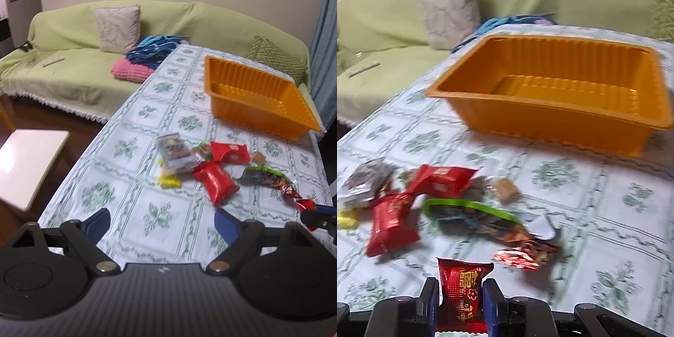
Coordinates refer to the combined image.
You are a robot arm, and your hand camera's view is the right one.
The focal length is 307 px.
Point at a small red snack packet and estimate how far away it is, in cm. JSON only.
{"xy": [463, 277], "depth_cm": 13.7}
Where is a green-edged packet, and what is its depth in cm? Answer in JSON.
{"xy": [469, 216], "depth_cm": 25.8}
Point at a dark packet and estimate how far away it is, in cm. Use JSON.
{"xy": [367, 183], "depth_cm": 30.1}
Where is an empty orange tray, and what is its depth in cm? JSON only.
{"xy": [543, 126], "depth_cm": 31.7}
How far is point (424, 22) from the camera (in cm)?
145.4
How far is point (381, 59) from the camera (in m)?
1.77
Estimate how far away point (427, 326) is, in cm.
8.9
